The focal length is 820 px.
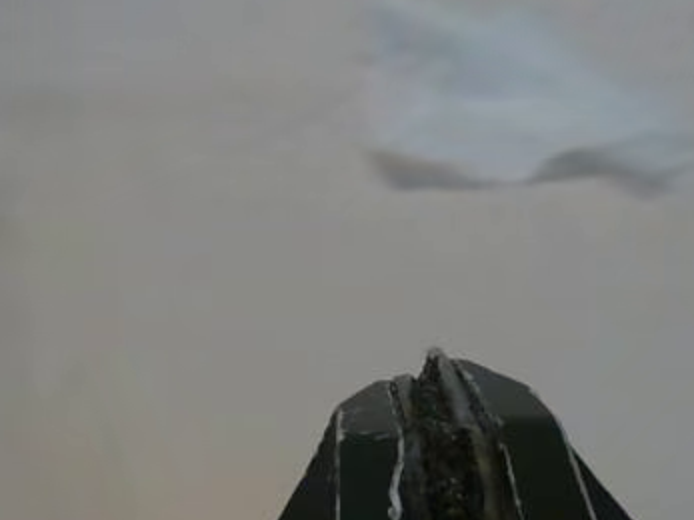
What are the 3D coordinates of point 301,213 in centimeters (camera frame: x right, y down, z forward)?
(-1.8, -1.8, 32.5)

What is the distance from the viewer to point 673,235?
0.871 feet

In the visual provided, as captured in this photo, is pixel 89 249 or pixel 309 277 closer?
pixel 309 277

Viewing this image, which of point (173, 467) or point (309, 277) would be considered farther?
point (309, 277)

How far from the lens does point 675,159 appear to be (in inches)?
11.36

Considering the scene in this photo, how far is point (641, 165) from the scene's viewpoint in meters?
0.290

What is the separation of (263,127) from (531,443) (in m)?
0.317

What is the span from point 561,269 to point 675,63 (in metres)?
0.115

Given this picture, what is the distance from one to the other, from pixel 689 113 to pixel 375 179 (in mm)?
119

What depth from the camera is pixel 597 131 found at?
12.07 inches

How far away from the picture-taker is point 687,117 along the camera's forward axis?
302 mm

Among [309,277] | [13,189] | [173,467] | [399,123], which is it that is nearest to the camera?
[173,467]

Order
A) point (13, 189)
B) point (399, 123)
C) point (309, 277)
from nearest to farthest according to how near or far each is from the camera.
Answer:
point (309, 277), point (399, 123), point (13, 189)

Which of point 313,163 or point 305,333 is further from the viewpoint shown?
point 313,163

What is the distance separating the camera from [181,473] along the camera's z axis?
0.819 feet

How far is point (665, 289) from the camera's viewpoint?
0.251m

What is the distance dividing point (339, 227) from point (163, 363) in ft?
0.272

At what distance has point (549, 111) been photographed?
0.319 m

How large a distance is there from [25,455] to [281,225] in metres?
0.126

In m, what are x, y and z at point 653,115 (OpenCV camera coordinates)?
(0.114, -0.053, 0.307)

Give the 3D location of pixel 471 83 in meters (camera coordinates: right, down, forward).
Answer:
(0.051, -0.073, 0.344)

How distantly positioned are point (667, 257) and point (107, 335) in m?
0.199

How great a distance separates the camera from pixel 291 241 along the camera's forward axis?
12.40 inches
